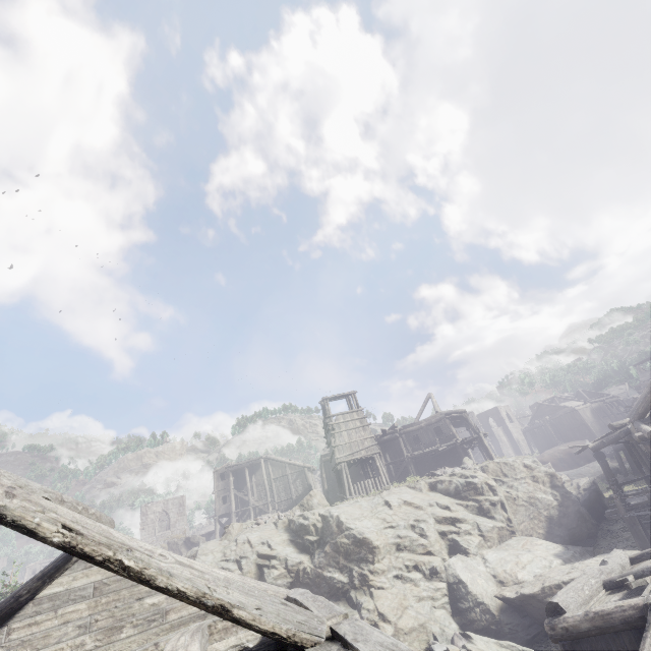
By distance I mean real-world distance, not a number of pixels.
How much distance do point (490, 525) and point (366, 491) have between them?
30.6 feet

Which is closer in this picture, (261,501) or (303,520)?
(303,520)

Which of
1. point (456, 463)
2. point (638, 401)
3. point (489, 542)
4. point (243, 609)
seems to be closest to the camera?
point (243, 609)

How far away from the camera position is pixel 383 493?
19.1 m

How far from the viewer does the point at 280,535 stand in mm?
17562

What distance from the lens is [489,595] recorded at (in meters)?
13.4

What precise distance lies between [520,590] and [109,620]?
14.2m

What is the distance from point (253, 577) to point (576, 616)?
45.5 feet

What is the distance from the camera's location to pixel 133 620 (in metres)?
7.30

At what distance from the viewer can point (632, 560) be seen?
9.84 metres

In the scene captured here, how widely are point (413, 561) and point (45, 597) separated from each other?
45.5 feet

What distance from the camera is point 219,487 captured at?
42.5 meters

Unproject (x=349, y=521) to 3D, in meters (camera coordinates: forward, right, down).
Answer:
(16.06, 1.18, 9.66)

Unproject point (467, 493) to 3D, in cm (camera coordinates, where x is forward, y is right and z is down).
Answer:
(1953, 851, 1010)

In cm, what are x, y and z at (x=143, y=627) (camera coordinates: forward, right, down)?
(729, -406, 675)

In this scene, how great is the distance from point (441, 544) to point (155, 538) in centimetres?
4689

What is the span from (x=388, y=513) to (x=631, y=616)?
11.9m

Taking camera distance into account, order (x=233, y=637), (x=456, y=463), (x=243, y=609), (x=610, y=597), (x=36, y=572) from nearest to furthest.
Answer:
(x=243, y=609)
(x=233, y=637)
(x=610, y=597)
(x=456, y=463)
(x=36, y=572)

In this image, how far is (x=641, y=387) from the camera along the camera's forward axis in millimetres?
50875

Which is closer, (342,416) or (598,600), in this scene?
(598,600)

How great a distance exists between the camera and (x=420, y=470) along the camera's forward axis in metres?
32.0

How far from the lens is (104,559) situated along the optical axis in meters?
4.27

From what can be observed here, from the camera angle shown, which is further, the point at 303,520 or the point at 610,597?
the point at 303,520
